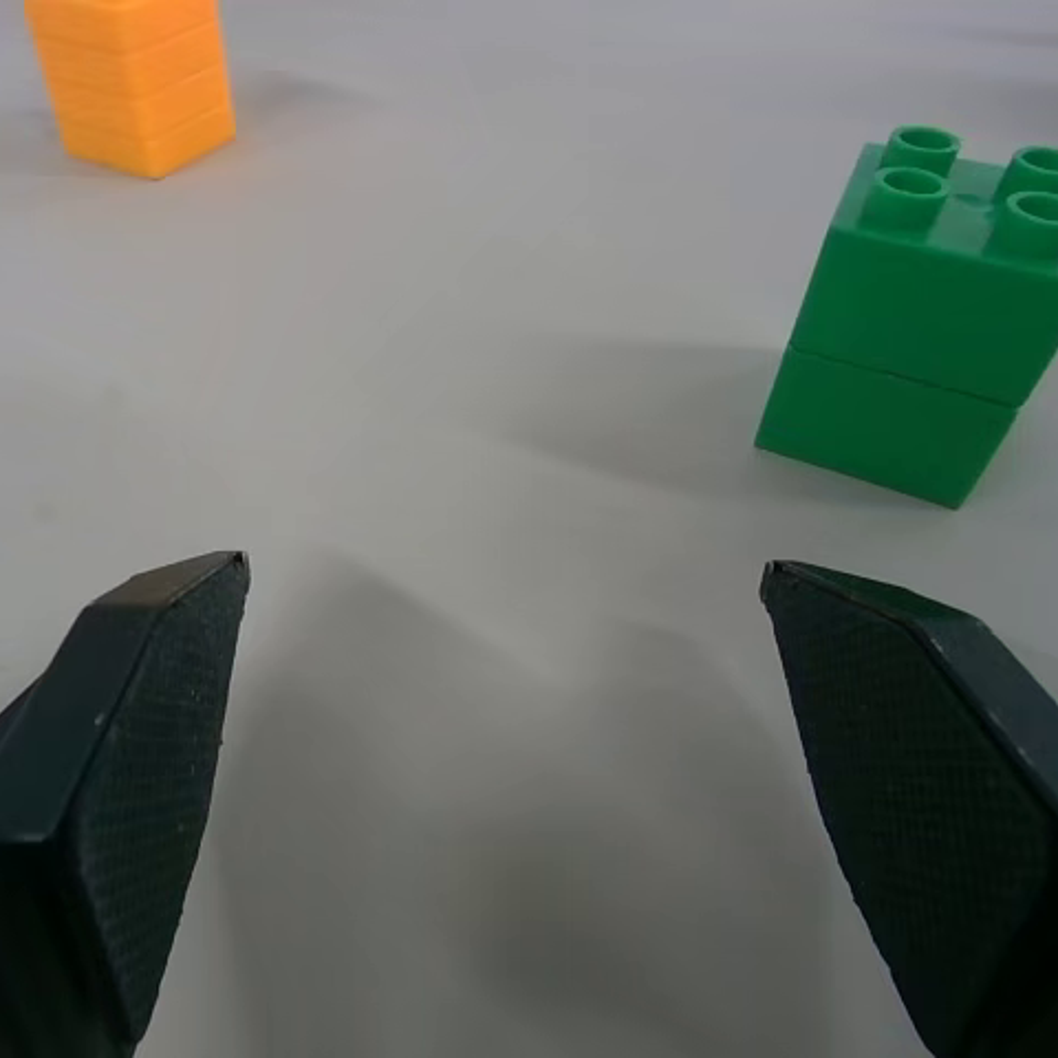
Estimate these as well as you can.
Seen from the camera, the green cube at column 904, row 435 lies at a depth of 13 centimetres.
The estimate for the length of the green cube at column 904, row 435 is 3 centimetres.
